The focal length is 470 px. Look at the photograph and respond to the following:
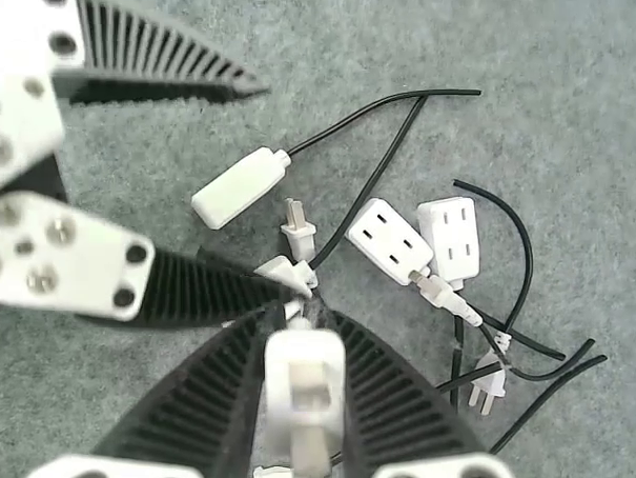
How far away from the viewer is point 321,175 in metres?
0.28

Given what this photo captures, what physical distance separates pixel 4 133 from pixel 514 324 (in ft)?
1.00

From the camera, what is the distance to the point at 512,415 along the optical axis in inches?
12.56

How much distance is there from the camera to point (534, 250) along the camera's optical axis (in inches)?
12.41

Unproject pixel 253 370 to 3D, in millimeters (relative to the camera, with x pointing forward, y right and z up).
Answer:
(105, -14, -29)

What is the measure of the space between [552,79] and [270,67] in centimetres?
18.6

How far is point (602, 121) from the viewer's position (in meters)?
0.32

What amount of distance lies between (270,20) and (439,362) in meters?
0.23

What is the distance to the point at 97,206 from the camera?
10.04 inches

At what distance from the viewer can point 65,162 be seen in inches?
9.86

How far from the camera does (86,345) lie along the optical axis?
0.847ft

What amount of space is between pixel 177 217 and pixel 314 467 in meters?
0.19

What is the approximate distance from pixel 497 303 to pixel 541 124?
4.80 inches

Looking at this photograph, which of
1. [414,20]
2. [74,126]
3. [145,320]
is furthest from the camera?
[414,20]

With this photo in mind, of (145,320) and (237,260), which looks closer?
(145,320)

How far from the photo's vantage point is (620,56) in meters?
0.32

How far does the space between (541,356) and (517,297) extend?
0.153ft

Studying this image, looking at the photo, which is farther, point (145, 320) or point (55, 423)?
point (55, 423)

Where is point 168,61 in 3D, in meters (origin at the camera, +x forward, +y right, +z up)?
(0.132, -0.041, 0.048)

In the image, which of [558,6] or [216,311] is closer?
[216,311]

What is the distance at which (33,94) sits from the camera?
103 millimetres

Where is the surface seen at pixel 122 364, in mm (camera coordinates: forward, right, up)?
(263, -106, -68)

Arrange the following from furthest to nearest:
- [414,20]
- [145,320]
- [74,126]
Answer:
[414,20] > [74,126] > [145,320]
